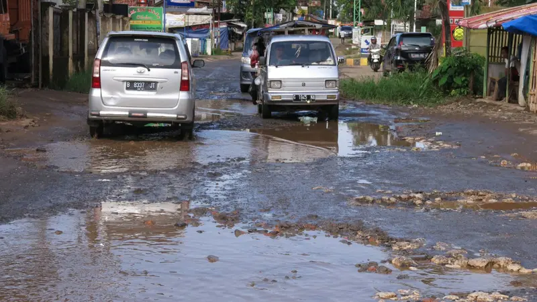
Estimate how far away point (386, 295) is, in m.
4.844
